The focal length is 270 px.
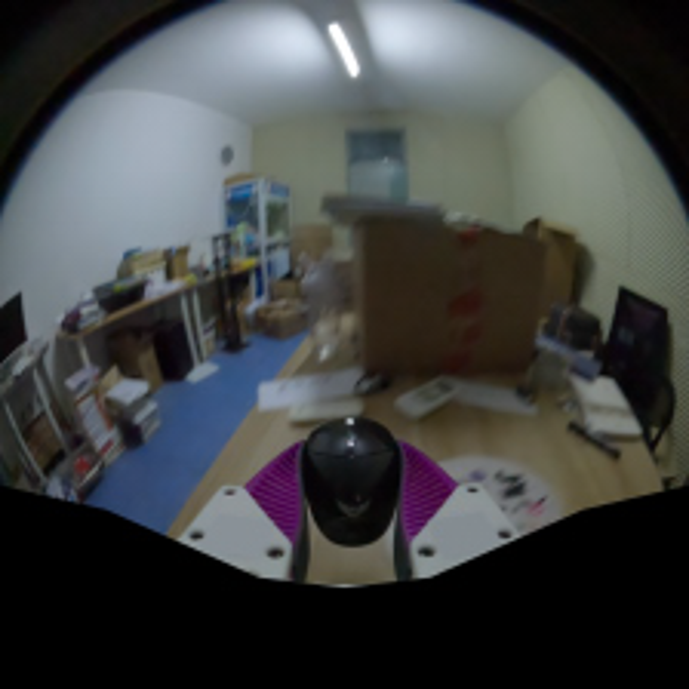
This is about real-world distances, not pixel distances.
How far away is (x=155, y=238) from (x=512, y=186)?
15.817ft

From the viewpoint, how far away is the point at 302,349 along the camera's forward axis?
2.356 feet

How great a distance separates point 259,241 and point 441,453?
3.394 m

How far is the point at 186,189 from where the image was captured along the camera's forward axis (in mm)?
2323

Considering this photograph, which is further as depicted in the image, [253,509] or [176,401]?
[176,401]

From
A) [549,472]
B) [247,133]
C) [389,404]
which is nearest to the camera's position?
[549,472]

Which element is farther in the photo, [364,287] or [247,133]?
[247,133]

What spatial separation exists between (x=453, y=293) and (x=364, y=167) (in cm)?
389.4

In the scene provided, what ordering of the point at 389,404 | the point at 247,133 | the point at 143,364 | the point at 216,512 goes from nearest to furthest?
the point at 216,512 → the point at 389,404 → the point at 143,364 → the point at 247,133

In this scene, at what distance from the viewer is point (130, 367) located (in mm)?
1598

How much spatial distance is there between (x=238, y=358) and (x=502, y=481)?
7.919ft

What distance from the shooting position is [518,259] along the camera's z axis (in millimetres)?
454

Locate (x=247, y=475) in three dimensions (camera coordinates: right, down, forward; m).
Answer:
(-0.132, 0.178, 0.316)

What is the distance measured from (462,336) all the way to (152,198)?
2958 millimetres

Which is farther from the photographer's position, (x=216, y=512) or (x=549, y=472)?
(x=549, y=472)

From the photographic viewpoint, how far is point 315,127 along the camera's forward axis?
10.740ft

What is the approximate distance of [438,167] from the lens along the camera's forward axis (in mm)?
3197

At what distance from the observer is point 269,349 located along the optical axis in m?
2.563

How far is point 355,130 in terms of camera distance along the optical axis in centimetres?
320.1

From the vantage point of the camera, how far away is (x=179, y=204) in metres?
2.298

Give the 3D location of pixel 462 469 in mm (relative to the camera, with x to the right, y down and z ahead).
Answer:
(160, 170, 312)

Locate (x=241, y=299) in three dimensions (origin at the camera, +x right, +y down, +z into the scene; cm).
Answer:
(-121.1, -51.3, 296.3)

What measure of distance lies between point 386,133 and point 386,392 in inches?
167.88
